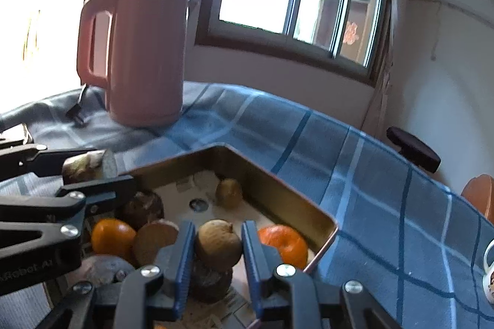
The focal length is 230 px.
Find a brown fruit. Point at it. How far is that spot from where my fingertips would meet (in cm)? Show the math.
Where the fingertips would meet: at (217, 233), depth ≈ 12.9 cm
Brown fruit: at (217, 247), depth ≈ 10.6 cm
Ahead = object depth - fingertip depth = 10.6 - 12.9 = -2.3 cm
Right of the fingertips ≈ 0.0 cm
Down from the fingertips ≈ 0.1 cm
Distance = √(ahead² + right² + down²) = √((-2.3)² + 0.0² + 0.1²) = 2.3 cm
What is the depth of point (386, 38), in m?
1.43
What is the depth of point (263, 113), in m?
0.37
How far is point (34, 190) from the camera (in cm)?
18.7
